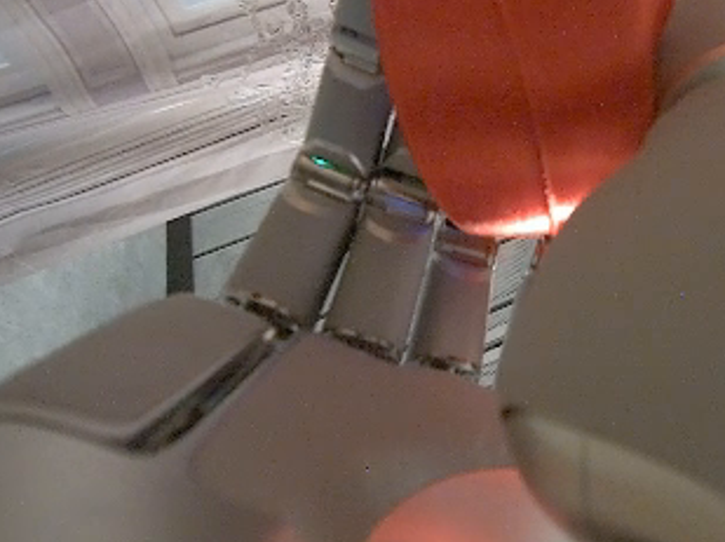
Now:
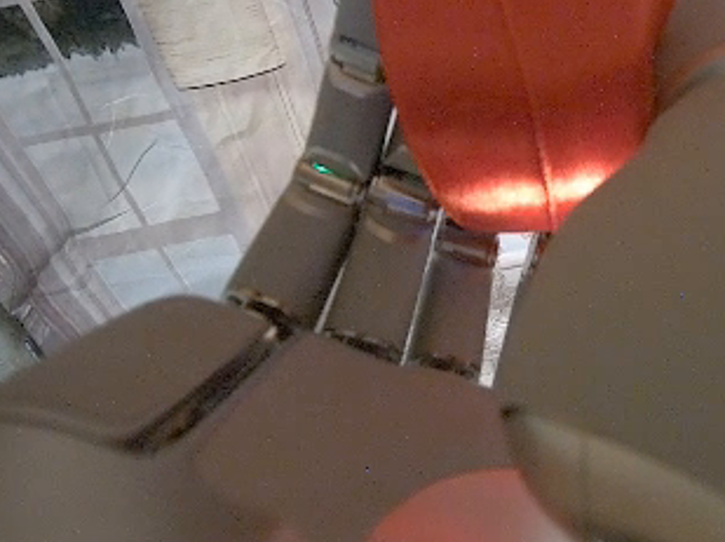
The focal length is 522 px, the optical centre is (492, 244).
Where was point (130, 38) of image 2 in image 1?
out of view
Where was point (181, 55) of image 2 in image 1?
out of view
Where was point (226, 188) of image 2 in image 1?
out of view
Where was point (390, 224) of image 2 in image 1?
moved
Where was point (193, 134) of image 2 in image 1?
out of view
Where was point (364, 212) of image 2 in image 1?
moved
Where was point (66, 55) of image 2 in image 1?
out of view
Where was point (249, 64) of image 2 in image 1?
out of view
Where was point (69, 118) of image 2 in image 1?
out of view
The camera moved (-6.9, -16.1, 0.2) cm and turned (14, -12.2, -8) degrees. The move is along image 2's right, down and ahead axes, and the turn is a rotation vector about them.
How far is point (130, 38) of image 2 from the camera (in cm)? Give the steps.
In image 1: out of view, so can't triangulate
Estimated depth: about 51.0 cm
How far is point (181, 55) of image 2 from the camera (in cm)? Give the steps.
In image 1: out of view, so can't triangulate
Estimated depth: about 52.1 cm
